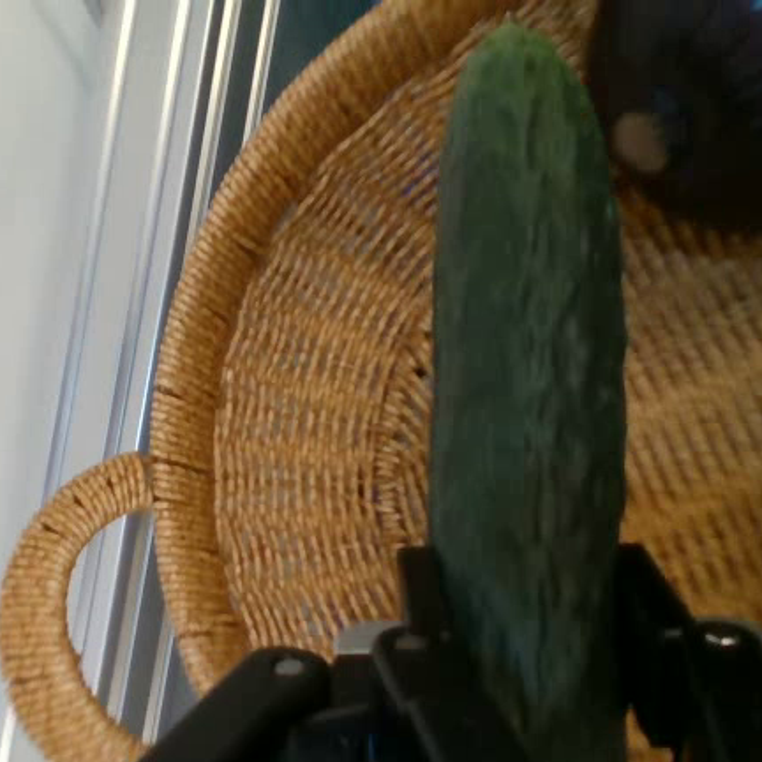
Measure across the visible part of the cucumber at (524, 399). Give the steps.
Actual size ≈ 2.9 cm
Edges: (434, 399), (623, 399)
Size in the image = 623 - 434 = 189 px
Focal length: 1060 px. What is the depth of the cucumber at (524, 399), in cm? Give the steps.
Distance from the camera = focal length * actual size / size in the image = 1060 * 2.9 / 189 = 16.3 cm
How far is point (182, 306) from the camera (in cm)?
32.5
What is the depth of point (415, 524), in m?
0.341
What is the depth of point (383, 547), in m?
0.342
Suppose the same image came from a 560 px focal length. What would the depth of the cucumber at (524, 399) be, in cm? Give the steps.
Distance from the camera = focal length * actual size / size in the image = 560 * 2.9 / 189 = 8.6 cm
